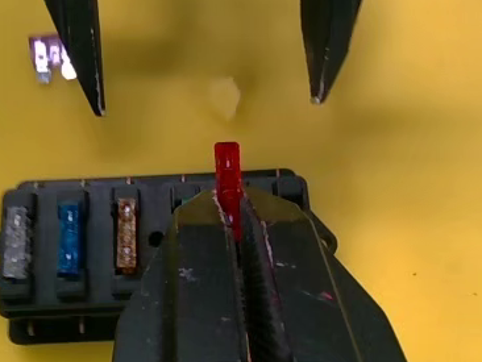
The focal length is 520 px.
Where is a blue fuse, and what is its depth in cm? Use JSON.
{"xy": [70, 254], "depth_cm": 14.5}
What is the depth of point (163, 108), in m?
0.191
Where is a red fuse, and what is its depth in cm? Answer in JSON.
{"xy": [125, 236], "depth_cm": 14.7}
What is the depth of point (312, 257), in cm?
7.2
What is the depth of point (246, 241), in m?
0.082
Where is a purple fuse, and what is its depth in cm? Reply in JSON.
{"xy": [49, 57], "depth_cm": 19.3}
